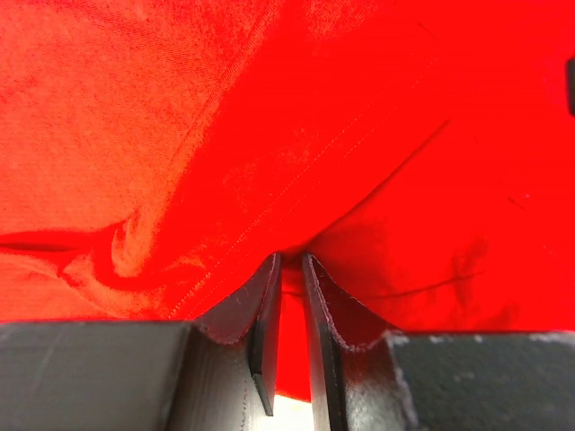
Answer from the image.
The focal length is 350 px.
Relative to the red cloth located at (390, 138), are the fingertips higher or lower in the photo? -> Lower.
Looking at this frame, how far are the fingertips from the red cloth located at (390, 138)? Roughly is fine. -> Around 64 millimeters.
